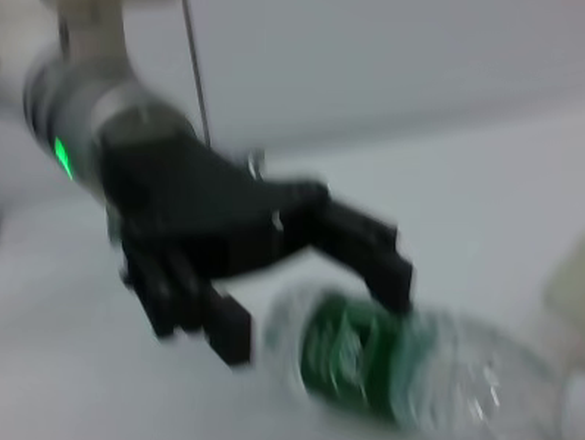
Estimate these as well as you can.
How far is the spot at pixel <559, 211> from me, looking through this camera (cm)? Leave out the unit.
67.6
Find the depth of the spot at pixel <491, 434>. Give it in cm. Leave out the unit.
43.5
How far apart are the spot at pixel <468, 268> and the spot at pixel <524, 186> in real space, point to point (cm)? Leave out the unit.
14.2
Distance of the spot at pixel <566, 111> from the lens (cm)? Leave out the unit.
86.4
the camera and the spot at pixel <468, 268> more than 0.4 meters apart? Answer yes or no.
Yes
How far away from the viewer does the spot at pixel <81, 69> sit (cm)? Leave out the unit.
43.1
